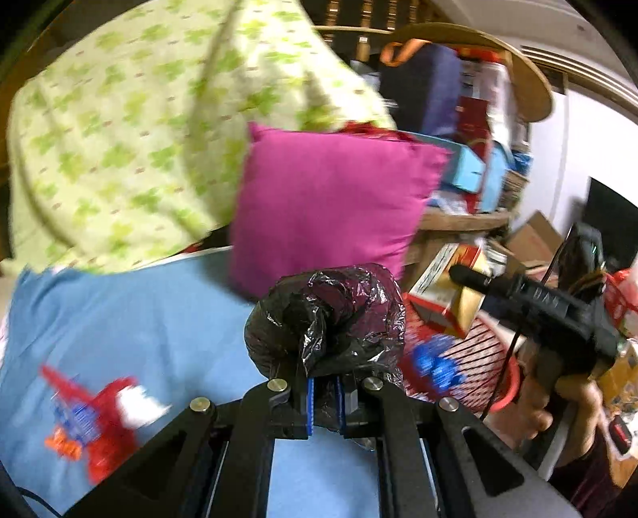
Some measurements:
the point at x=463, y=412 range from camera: 2.3 inches
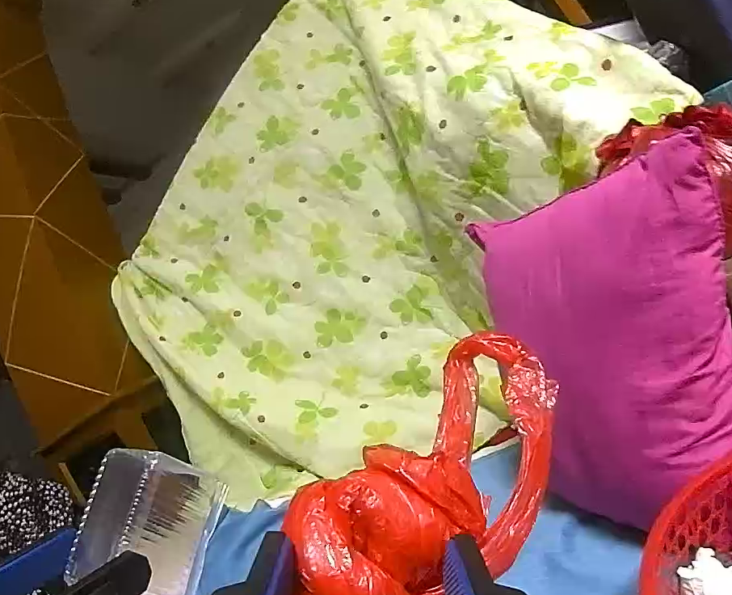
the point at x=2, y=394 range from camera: 141.0 inches
